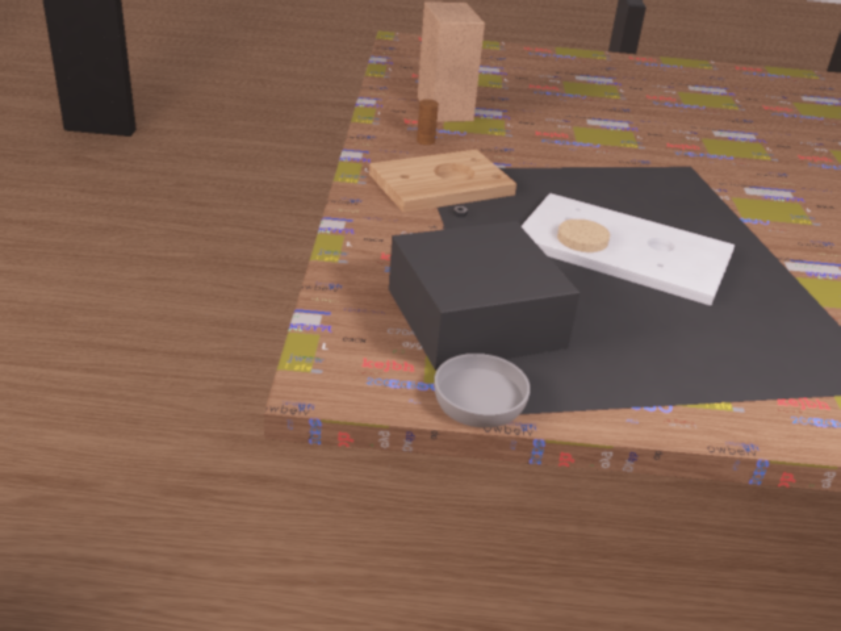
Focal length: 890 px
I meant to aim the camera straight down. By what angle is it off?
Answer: 55 degrees.
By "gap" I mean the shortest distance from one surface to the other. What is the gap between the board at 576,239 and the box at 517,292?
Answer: 5.5 centimetres.
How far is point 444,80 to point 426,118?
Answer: 8.3 centimetres.
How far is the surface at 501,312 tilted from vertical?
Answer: 0 degrees.
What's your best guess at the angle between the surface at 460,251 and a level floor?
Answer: 0 degrees.
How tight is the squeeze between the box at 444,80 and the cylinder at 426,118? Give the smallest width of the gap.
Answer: 5.2 centimetres.
